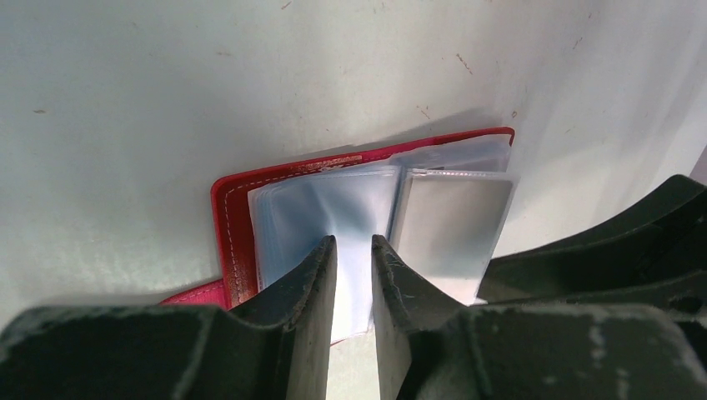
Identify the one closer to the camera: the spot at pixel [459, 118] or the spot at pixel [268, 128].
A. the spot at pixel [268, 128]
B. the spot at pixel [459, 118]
A. the spot at pixel [268, 128]
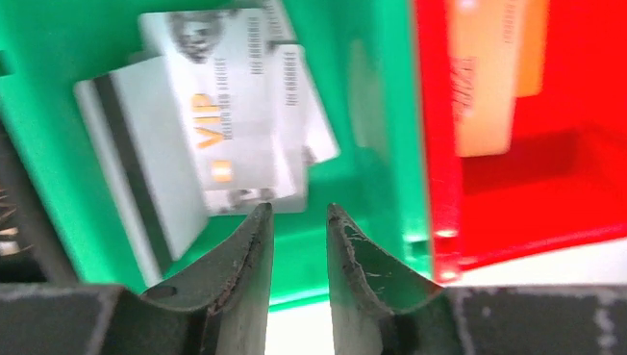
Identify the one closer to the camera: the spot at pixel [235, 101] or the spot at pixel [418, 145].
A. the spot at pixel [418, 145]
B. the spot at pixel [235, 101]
A. the spot at pixel [418, 145]
